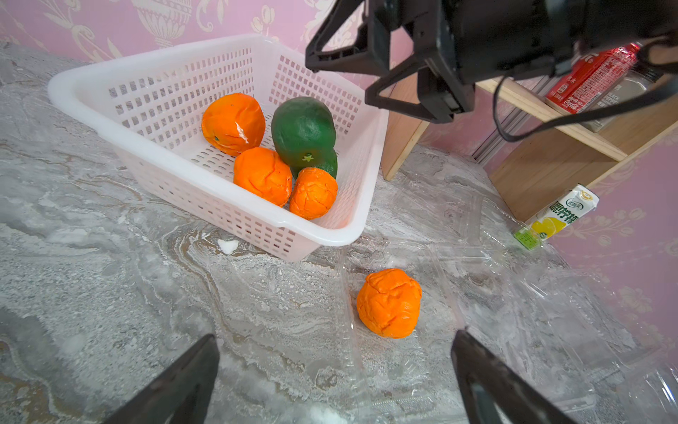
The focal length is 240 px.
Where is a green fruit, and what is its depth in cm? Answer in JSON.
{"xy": [302, 124], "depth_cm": 24.7}
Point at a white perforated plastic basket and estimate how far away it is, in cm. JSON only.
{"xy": [142, 98], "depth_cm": 24.1}
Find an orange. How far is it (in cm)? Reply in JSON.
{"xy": [389, 296], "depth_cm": 23.1}
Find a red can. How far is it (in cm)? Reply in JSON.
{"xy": [601, 68], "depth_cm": 39.3}
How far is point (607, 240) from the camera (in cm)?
55.4
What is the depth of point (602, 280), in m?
0.557
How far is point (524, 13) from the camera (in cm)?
11.7
